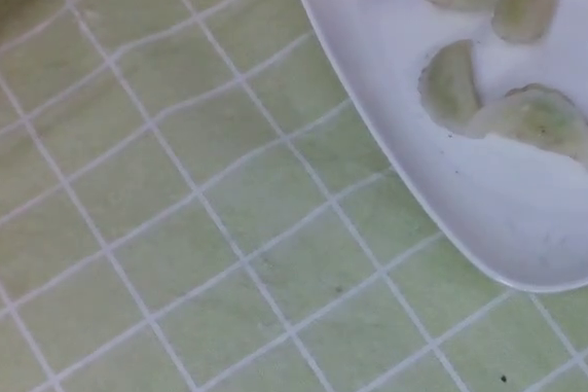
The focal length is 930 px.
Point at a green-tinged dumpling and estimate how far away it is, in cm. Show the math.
Location: (537, 118)
Endpoints: (535, 146), (553, 89)
Size in pixels = sqrt((553 - 535)^2 + (146 - 89)^2) = 60 px
True size: about 2.5 cm
Depth = focal length * true size / size in pixels = 930 * 2.5 / 60 = 38.8 cm
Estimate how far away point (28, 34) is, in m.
0.45
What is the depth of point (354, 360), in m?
0.40
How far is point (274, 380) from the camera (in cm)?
39.7
